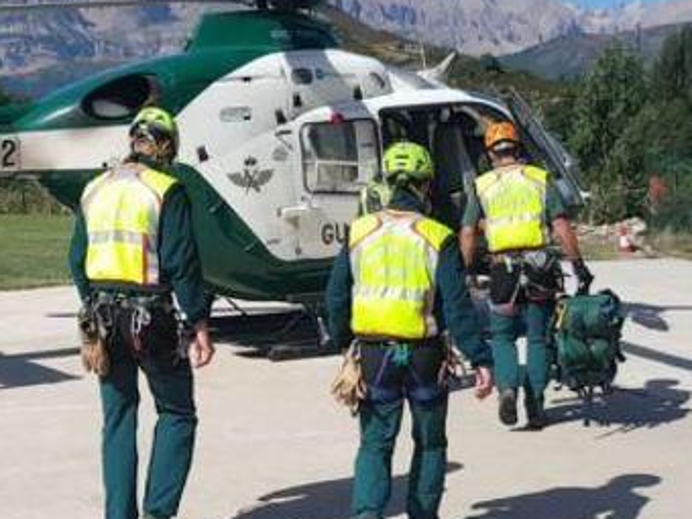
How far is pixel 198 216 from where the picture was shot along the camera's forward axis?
11.2 m

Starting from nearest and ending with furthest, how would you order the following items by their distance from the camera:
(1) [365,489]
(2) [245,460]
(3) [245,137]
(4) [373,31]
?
1. (1) [365,489]
2. (2) [245,460]
3. (3) [245,137]
4. (4) [373,31]

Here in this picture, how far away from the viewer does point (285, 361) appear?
37.8 ft

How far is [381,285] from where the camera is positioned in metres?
5.62

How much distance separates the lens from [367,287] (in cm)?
566

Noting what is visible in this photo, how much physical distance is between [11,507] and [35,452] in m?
1.28

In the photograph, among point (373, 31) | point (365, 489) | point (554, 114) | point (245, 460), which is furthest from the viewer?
point (554, 114)

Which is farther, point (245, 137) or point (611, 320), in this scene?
point (245, 137)

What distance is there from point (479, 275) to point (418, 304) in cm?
482

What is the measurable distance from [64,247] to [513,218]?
17.5 meters

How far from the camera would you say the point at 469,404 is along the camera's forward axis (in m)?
9.68

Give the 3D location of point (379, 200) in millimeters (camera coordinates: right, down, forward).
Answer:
(156, -286, 6005)

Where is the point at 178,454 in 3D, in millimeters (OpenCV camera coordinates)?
(-801, 930, 5867)

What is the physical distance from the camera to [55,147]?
1137 cm

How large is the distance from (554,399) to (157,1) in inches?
219

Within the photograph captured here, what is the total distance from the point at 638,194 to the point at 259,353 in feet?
78.6

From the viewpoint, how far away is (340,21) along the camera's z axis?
13247 mm

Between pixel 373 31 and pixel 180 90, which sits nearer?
pixel 180 90

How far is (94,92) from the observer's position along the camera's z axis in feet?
37.5

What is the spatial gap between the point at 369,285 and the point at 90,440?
3.36 metres

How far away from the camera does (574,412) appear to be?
947 centimetres

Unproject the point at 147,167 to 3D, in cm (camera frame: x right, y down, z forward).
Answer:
(-97, -45, 596)

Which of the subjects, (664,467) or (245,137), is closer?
(664,467)
